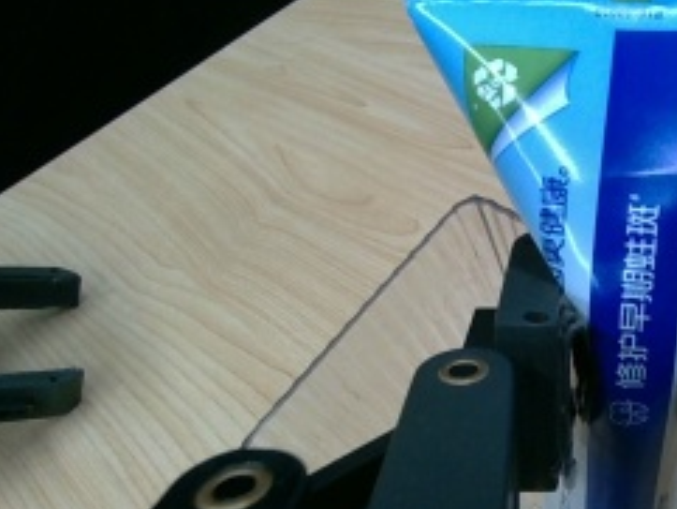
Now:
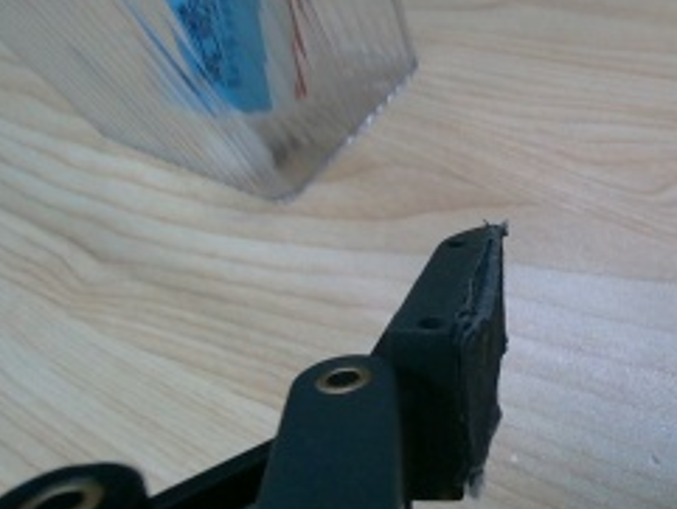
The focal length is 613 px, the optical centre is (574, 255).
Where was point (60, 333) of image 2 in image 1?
out of view
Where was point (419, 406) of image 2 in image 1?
on the gripper
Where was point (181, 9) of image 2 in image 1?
out of view
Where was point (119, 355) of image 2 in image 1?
out of view
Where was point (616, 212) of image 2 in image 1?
out of view
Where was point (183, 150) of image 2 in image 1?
out of view
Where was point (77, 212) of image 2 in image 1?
out of view
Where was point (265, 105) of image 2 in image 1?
out of view
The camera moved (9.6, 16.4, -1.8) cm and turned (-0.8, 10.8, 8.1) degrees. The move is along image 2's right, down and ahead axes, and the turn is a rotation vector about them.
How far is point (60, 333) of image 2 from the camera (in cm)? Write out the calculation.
Same point in image 1: out of view, so can't triangulate
Depth by eye ≈ 17.8 cm
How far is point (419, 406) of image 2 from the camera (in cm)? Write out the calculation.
Same point in image 1: it moves with the camera, so can't triangulate
Depth by eye ≈ 7.5 cm
